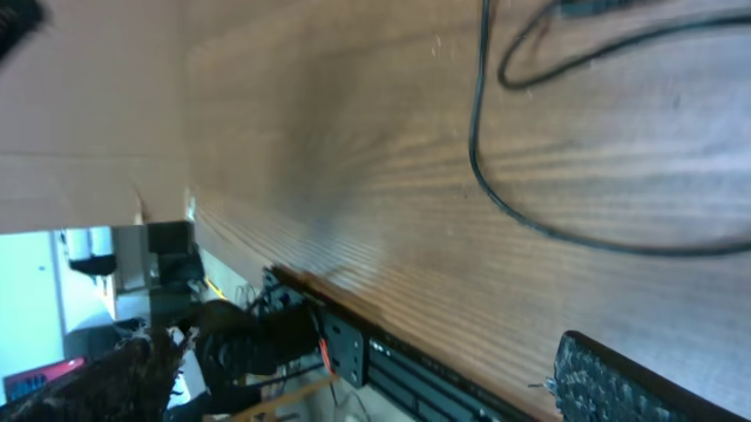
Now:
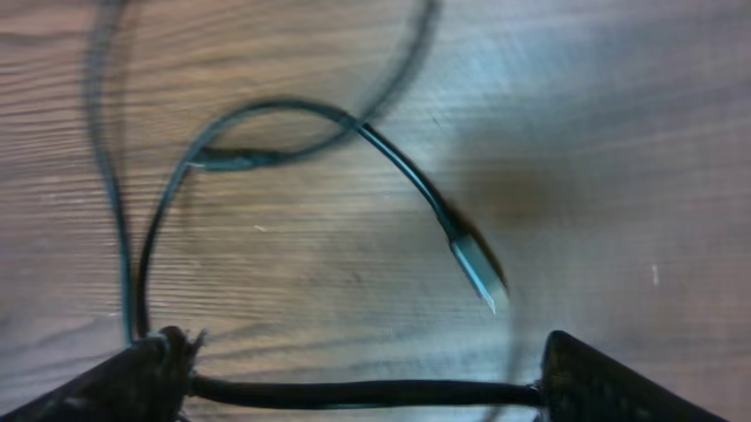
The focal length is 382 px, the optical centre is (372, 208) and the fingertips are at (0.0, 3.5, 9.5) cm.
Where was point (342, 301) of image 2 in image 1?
[653, 122]
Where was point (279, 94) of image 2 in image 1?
out of view
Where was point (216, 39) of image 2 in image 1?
out of view
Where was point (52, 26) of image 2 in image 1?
out of view
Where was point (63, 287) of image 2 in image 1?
[425, 115]
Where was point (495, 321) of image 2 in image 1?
out of view
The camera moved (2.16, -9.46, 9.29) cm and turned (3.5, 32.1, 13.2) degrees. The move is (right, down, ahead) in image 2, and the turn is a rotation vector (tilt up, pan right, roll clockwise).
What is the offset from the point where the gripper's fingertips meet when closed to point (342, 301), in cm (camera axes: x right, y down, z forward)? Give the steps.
In image 1: (653, 122)
Lens distortion: small
Without the rotation = (653, 122) rotated by (-3.5, -32.1, -13.2) degrees = (382, 132)
Parallax in y = 132 - 301 = -169 px
Pixels from centre = 132 - 208 = -76 px
Depth = (focal length * move down - pixels from centre * move ahead) / parallax = (382 * (-9.46) - (-76) * 9.29) / (-169) = (-3613.72 - (-706.04)) / (-169) = -2907.68 / (-169) = 17.2 cm
Right of the camera = (x - centre x) * depth / focal length = (342 - 372) * 17.2 / 382 = -1.4 cm
Down from the camera = (y - centre y) * depth / focal length = (301 - 208) * 17.2 / 382 = 4.2 cm
From the fingertips = (right, down, depth) - fingertips = (-1.4, 4.2, 17.2) - (0.0, 3.5, 9.5) = (-1.4, 0.7, 7.7) cm
Between the fingers? no
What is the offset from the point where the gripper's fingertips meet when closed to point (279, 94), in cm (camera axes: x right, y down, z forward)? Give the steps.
In image 1: out of view, so can't triangulate
Depth ~ 16.2 cm
Right of the camera = (x - centre x) * depth / focal length = (279 - 372) * 16.2 / 382 = -3.9 cm
Down from the camera = (y - centre y) * depth / focal length = (94 - 208) * 16.2 / 382 = -4.8 cm
From the fingertips = (right, down, depth) - fingertips = (-3.9, -4.8, 16.2) - (0.0, 3.5, 9.5) = (-3.9, -8.3, 6.7) cm
Between the fingers? no
